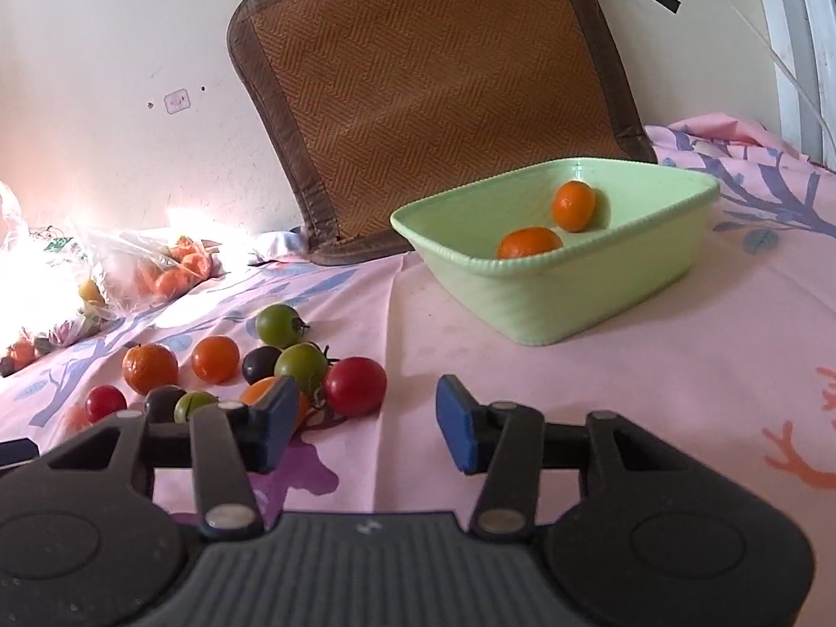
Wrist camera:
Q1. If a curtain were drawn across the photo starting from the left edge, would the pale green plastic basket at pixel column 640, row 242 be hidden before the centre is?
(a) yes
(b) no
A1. b

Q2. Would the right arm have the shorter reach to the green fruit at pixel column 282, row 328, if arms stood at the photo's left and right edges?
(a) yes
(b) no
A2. b

